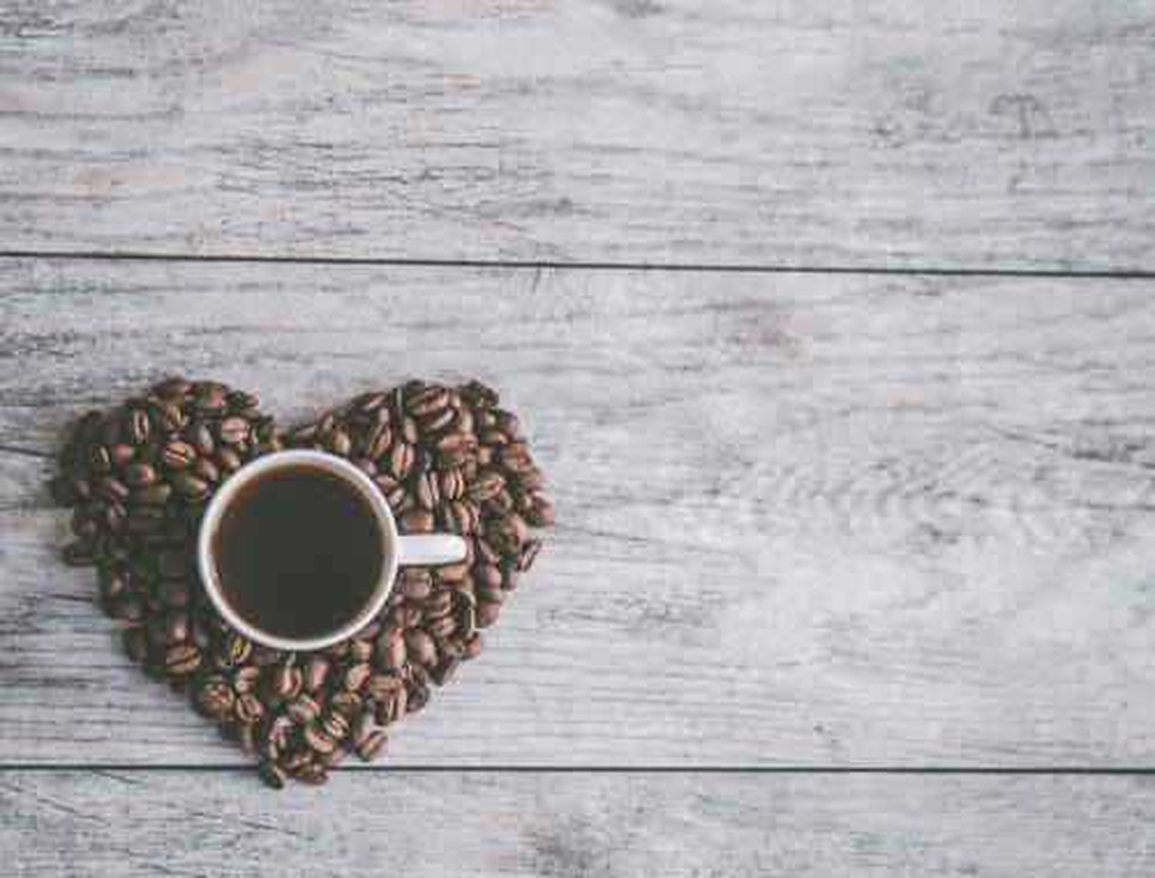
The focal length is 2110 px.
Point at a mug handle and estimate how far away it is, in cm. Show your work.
Position in the image: (430, 548)
Opposite edges: (398, 548), (467, 548)
Apparent span = 467 - 398 = 69 px
Physical span: about 2.1 cm
Distance from the camera = focal length * physical span / apparent span = 2110 * 2.1 / 69 = 64.2 cm
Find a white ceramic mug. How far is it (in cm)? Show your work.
Position in the image: (382, 518)
Opposite edges: (197, 544), (467, 548)
Apparent span = sqrt((467 - 197)^2 + (548 - 544)^2) = 270 px
Physical span: about 8.3 cm
Distance from the camera = focal length * physical span / apparent span = 2110 * 8.3 / 270 = 64.9 cm
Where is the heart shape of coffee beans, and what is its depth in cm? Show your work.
Position in the image: (363, 671)
Opposite edges: (68, 551), (534, 555)
Apparent span = sqrt((534 - 68)^2 + (555 - 551)^2) = 466 px
Physical span: about 15.1 cm
Distance from the camera = focal length * physical span / apparent span = 2110 * 15.1 / 466 = 68.4 cm
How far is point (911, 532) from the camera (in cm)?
72.0
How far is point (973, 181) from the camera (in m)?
0.725
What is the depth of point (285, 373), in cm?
70.2
